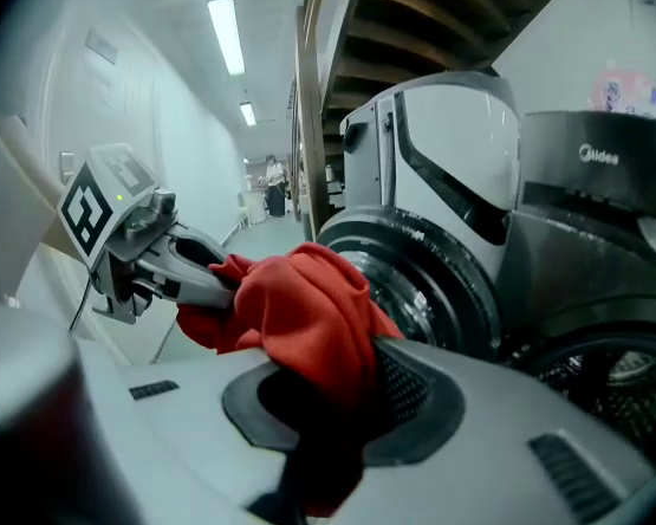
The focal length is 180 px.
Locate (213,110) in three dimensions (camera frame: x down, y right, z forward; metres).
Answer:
(-2.736, -2.226, 2.375)

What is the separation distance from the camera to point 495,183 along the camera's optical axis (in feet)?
0.97

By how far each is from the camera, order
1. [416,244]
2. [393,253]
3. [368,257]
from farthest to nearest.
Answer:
1. [368,257]
2. [393,253]
3. [416,244]

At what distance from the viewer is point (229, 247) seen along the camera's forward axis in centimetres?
256.2

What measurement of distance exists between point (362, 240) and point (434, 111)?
0.40 meters

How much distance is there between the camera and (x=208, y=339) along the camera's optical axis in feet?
0.48

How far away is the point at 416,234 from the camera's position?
0.23 metres

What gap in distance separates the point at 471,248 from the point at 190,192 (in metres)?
2.51

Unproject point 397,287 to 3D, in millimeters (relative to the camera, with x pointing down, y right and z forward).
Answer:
(40, 107, 260)

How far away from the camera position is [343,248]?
0.34 m

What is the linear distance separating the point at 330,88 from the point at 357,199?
3.057 feet

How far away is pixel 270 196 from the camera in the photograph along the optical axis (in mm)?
4137

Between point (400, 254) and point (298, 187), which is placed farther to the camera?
point (298, 187)

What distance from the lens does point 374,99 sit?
0.46m

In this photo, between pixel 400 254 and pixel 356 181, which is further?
pixel 356 181

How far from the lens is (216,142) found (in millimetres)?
2527

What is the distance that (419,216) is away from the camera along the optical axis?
0.760 ft

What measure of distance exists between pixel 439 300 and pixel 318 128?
4.662ft

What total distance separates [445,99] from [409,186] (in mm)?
255

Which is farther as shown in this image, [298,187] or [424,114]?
[298,187]

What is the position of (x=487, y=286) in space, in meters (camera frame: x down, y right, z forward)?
(0.036, 0.207, 0.180)

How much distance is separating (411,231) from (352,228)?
0.11 metres

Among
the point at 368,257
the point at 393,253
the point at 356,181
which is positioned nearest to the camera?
the point at 393,253
